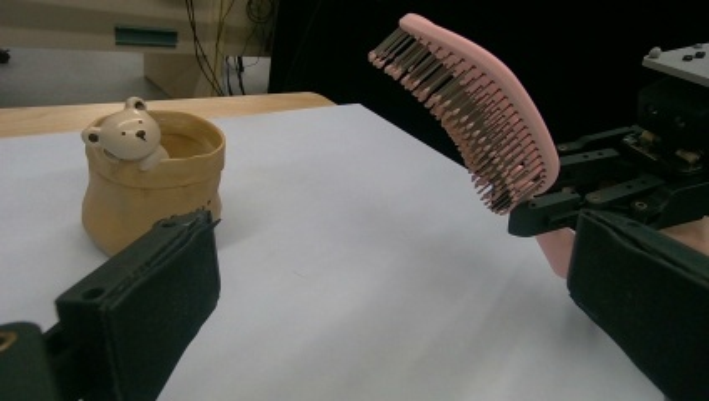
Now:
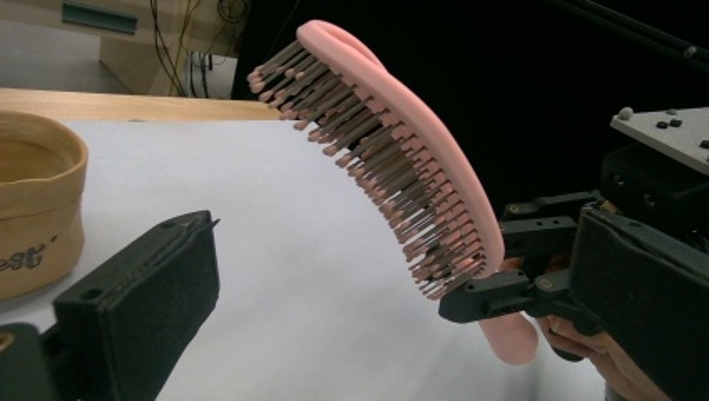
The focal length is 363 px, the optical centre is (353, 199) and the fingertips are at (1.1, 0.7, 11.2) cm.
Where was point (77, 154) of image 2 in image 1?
[216, 139]
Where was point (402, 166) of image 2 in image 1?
[479, 110]
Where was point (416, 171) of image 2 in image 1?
[491, 111]
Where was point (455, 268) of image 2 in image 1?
[519, 191]
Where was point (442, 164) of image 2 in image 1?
[512, 100]
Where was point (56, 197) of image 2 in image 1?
[212, 170]
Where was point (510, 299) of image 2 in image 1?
[566, 213]
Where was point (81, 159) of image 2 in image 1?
[221, 142]
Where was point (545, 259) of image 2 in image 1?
[593, 185]
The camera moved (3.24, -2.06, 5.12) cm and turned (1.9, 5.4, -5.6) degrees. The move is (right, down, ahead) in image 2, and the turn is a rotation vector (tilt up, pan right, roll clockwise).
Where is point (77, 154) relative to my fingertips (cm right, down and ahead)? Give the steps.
Same point in image 1: (216, 139)
Lens distortion: small
Without the rotation = (216, 139) rotated by (-1.9, -5.4, 5.6) degrees = (183, 134)
Disparity in x = 183 - 77 = 106 px
Pixels from centre = 183 - 353 = -170 px
Depth = (focal length * move right - pixels from centre * move ahead) / disparity = (363 * 3.24 - (-170) * 5.12) / 106 = (1176.12 - (-870.4)) / 106 = 2046.52 / 106 = 19.3 cm
Right of the camera = (x - centre x) * depth / focal length = (77 - 353) * 19.3 / 363 = -14.7 cm
Down from the camera = (y - centre y) * depth / focal length = (154 - 199) * 19.3 / 363 = -2.4 cm
Offset = (right, down, depth) - fingertips = (-14.7, -2.4, 19.3) - (1.1, 0.7, 11.2) = (-15.8, -3.1, 8.1) cm
Is that point where the fingertips would close? no
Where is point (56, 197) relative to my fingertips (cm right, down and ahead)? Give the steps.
Same point in image 1: (212, 170)
Lens distortion: small
Without the rotation = (212, 170) rotated by (-1.9, -5.4, 5.6) degrees = (175, 165)
Disparity in x = 175 - 56 = 119 px
Pixels from centre = 175 - 353 = -178 px
Depth = (focal length * move right - pixels from centre * move ahead) / disparity = (363 * 3.24 - (-178) * 5.12) / 119 = (1176.12 - (-911.36)) / 119 = 2087.48 / 119 = 17.5 cm
Right of the camera: about -14.5 cm
Down from the camera: about -0.1 cm
Offset = (right, down, depth) - fingertips = (-14.5, -0.1, 17.5) - (1.1, 0.7, 11.2) = (-15.6, -0.8, 6.3) cm
Is that point where the fingertips would close? no
